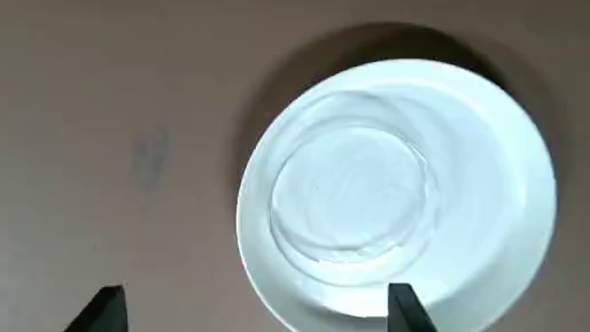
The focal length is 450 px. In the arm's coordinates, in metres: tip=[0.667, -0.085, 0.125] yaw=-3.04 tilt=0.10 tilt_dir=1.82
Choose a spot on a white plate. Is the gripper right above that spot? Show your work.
White plate: pixel (404, 171)
Where the gripper would land: (268, 186)
Gap right in the image ≈ 0.082 m
Gap up in the image ≈ 0.006 m
Image right, in the arm's axes = (cos(yaw), sin(yaw)) = (cos(-3.04), sin(-3.04)) = (-0.995, -0.101)
Image up, in the arm's axes = (-sin(yaw), cos(yaw)) = (0.101, -0.995)
Move = gap right * image right + gap up * image up = 0.082 * (-0.995, -0.101) + 0.006 * (0.101, -0.995) = (-0.081, -0.014) m
Goal = tip + move = (0.667, -0.085) + (-0.081, -0.014) = (0.586, -0.099) m
Distance to move = sqrt((-0.081)^2 + (-0.014)^2) = 0.082 m
Lined up (within 0.02 m)? 0.082 >= 0.02, so no
